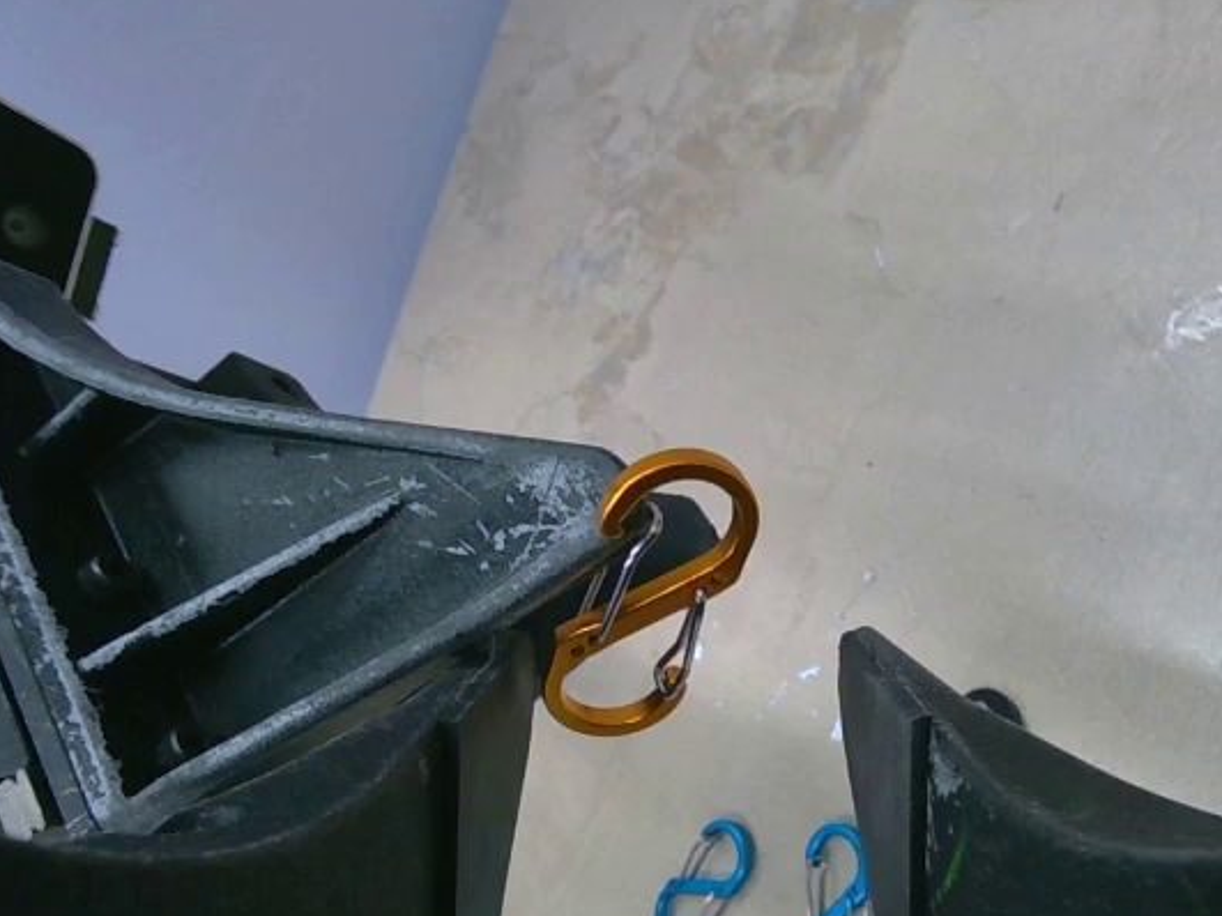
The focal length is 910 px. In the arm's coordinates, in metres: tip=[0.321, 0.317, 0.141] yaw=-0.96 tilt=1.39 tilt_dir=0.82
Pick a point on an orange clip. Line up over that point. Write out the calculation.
Orange clip: at (693, 583)
Going straight down, the gripper lands at: (684, 646)
Gap right in the picture ≈ 0.018 m
Gap up in the picture ≈ 0.002 m
Picture right, in the arm's axes = (cos(yaw), sin(yaw)) = (cos(-0.96), sin(-0.96)) = (0.574, -0.819)
Picture up, in the arm's axes = (-sin(yaw), cos(yaw)) = (0.819, 0.574)
Move = gap right * picture right + gap up * picture up = 0.018 * (0.574, -0.819) + 0.002 * (0.819, 0.574) = (0.012, -0.014) m
Goal = tip + move = (0.321, 0.317) + (0.012, -0.014) = (0.333, 0.303) m
Length of the move = sqrt(0.012^2 + (-0.014)^2) = 0.018 m
Already lined up (within 0.02 m)? 0.018 < 0.02, so yes
